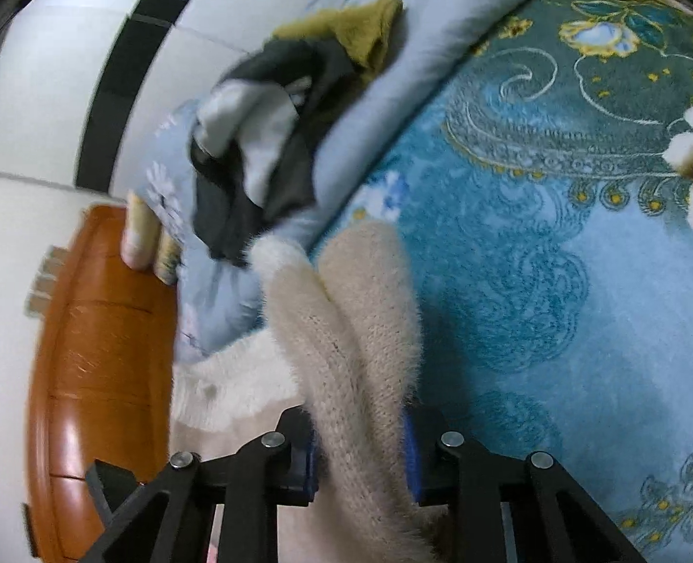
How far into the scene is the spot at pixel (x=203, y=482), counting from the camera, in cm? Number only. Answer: 5.9
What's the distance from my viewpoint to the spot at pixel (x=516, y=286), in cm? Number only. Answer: 18.7
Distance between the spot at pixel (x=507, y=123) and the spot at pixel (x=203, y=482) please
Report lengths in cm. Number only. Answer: 29.9
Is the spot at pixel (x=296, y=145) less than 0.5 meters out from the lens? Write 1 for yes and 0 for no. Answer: 1
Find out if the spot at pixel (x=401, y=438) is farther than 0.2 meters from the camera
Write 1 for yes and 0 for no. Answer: 0
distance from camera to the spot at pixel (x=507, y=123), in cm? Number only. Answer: 20.9
